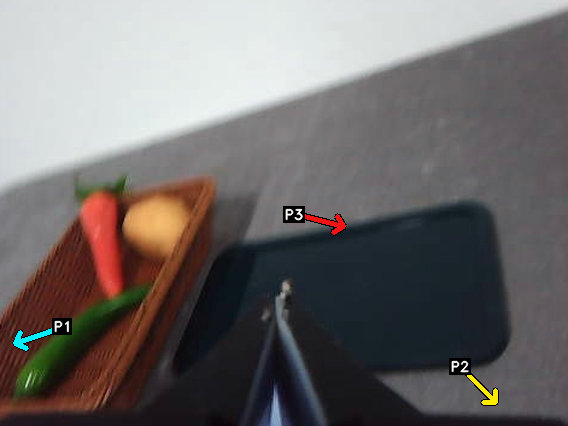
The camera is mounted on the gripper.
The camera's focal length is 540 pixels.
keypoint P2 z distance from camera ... 33.5 cm.
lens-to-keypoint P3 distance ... 51.7 cm.
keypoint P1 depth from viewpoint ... 52.9 cm.
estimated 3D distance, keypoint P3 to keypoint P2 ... 22.1 cm.
